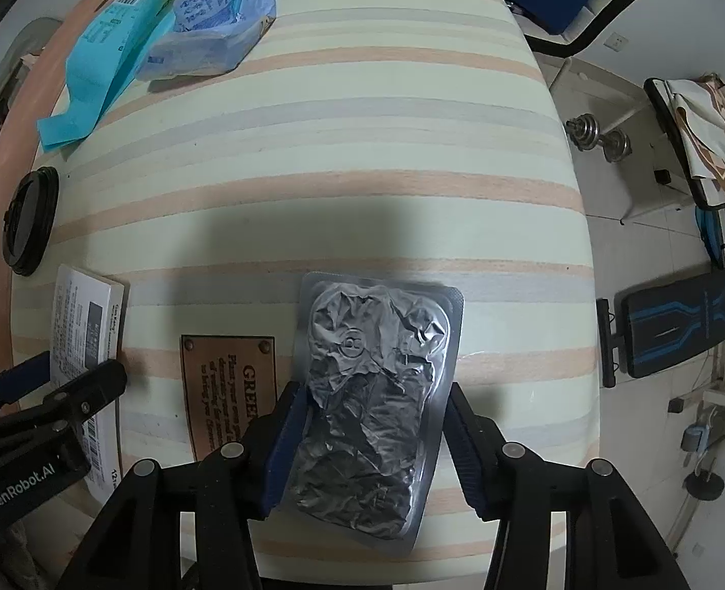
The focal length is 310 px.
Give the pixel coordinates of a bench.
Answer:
[680,324]

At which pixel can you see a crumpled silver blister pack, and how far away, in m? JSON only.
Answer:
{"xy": [374, 394], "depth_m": 0.110}

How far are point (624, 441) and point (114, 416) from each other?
143.3cm

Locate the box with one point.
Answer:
[84, 329]

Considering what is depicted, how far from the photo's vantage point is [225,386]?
0.424ft

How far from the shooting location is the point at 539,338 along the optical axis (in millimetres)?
125

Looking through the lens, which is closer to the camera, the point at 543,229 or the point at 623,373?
the point at 543,229

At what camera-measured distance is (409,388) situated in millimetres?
110

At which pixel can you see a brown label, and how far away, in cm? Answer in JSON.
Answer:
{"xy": [226, 386], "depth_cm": 12.9}

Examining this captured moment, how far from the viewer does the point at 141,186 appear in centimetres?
13.7

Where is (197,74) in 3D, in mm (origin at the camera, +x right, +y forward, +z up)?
(-97, 131, 130)

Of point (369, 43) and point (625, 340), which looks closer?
point (369, 43)

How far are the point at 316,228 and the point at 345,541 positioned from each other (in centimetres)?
15.3

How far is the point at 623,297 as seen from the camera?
0.804 metres

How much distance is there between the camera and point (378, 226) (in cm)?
13.0

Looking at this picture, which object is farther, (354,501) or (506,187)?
(506,187)

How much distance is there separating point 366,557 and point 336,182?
0.187 metres

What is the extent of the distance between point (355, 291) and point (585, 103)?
144.3cm

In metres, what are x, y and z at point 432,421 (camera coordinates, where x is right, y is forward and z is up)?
(0.026, 0.110, -0.048)

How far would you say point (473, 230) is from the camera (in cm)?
12.8

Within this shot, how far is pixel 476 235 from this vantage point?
0.421 feet
